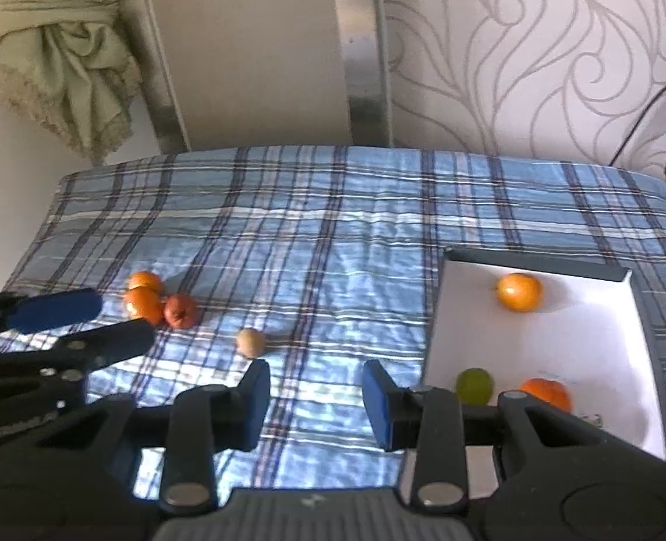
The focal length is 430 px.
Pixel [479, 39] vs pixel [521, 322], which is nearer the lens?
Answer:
Pixel [521, 322], by the look of it.
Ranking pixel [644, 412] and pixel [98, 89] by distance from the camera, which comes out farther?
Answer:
Pixel [98, 89] is the farther one.
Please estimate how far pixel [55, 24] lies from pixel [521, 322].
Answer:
The distance is about 698 mm.
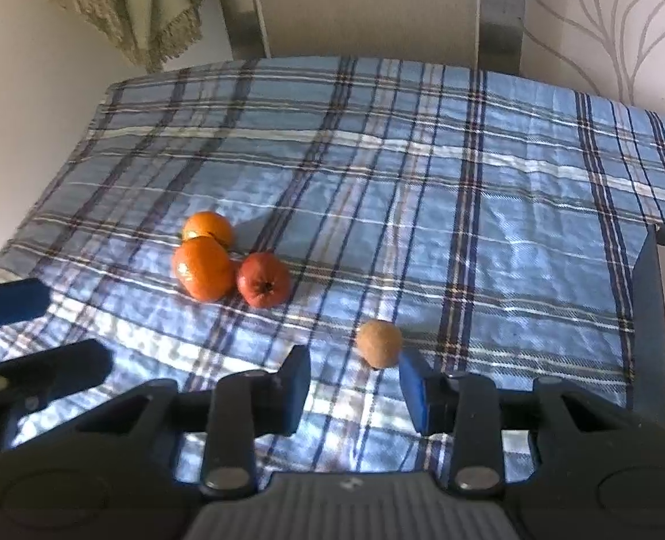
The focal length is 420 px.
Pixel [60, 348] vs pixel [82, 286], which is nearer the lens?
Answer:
Pixel [60, 348], by the look of it.
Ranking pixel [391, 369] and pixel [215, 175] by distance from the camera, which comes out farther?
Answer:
Pixel [215, 175] is the farther one.
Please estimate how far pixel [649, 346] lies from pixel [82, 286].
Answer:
The distance is about 359 mm.
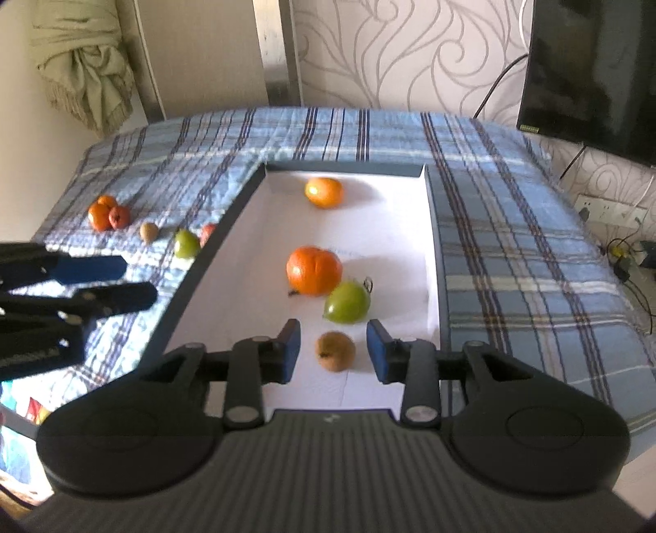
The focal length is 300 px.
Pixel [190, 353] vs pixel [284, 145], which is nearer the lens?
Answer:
Pixel [190, 353], by the look of it.
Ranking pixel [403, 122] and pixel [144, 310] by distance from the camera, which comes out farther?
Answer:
Pixel [403, 122] is the farther one.
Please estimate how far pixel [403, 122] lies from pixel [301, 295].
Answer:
The distance is about 352 mm.
